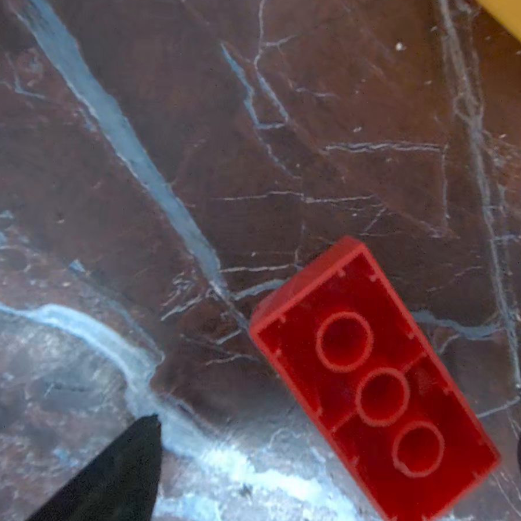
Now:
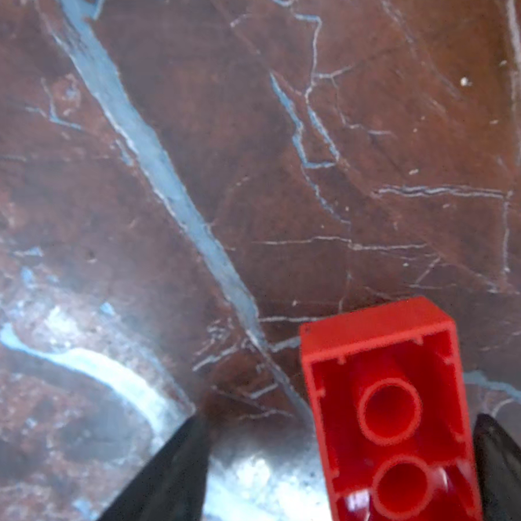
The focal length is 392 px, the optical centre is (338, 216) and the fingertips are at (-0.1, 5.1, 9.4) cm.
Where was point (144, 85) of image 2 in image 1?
[103, 56]
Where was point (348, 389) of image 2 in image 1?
[305, 325]
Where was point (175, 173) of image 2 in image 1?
[136, 137]
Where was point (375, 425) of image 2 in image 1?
[332, 356]
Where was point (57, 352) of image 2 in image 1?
[30, 308]
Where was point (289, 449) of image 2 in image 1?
[254, 390]
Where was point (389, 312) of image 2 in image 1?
[331, 253]
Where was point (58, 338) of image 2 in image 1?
[31, 295]
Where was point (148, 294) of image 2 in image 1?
[115, 250]
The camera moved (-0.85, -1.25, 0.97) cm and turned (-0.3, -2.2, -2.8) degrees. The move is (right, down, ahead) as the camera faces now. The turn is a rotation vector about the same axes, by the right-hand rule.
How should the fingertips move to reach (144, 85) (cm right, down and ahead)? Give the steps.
Match in image 1: (103, 56)
Lens distortion: small, but non-square pixels can throw off triangulation
Estimated depth ~ 9.1 cm
Right of the camera = (x - centre x) * depth / focal length = (144 - 338) * 9.1 / 392 = -4.5 cm
Down from the camera = (y - centre y) * depth / focal length = (85 - 216) * 9.1 / 392 = -3.0 cm
Offset = (right, down, depth) - fingertips = (-4.5, -3.0, 9.1) - (-0.1, 5.1, 9.4) = (-4.4, -8.1, -0.3) cm
Between the fingers? no
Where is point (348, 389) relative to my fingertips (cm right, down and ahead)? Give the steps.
Match in image 1: (305, 325)
Lens distortion: small
Corrected for the turn = (305, 325) rotated by (0.3, 2.2, 2.8) degrees = (315, 321)
Disparity in y = 321 - 389 = -68 px
Pixels from centre = 321 - 216 = 105 px
Depth = (focal length * move down - pixels from centre * move ahead) / disparity = (392 * (-1.25) - 105 * 0.97) / (-68) = (-490 - 101.85) / (-68) = -591.85 / (-68) = 8.7 cm
Right of the camera ~ 0.2 cm
Down from the camera ~ 3.6 cm
Offset = (right, down, depth) - fingertips = (0.2, 3.6, 8.7) - (-0.1, 5.1, 9.4) = (0.3, -1.5, -0.7) cm
Between the fingers? maybe
